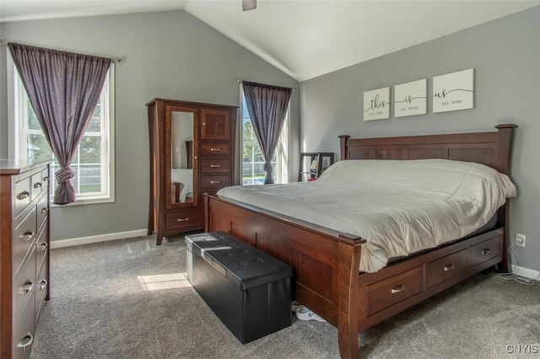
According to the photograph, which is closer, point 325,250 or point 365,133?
point 325,250

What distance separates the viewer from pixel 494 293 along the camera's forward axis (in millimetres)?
2352

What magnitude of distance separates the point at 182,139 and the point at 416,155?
269 cm

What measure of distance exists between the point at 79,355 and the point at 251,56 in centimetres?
423

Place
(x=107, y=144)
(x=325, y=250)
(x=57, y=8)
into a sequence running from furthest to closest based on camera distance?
(x=107, y=144), (x=57, y=8), (x=325, y=250)

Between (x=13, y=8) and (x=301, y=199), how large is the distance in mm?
3208

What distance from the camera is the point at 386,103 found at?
373 cm

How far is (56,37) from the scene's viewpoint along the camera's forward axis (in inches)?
131

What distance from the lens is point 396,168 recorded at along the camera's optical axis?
3090 millimetres

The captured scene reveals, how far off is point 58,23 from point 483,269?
4819 mm

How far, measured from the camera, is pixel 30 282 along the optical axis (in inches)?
58.3

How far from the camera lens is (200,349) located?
167cm

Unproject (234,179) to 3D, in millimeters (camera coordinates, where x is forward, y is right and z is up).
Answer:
(4090, -482, -6)

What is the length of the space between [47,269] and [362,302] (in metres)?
2.18

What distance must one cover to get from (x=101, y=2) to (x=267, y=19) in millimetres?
1852

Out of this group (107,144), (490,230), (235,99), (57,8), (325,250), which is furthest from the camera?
(235,99)

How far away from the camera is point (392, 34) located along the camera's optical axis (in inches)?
134

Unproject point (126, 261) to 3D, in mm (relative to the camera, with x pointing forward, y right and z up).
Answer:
(3016, -1426, -815)

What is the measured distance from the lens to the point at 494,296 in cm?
231

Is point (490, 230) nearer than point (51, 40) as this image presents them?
Yes

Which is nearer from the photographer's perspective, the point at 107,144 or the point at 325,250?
the point at 325,250

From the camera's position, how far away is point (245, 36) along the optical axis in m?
4.34

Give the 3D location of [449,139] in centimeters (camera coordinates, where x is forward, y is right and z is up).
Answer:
(309, 182, 41)
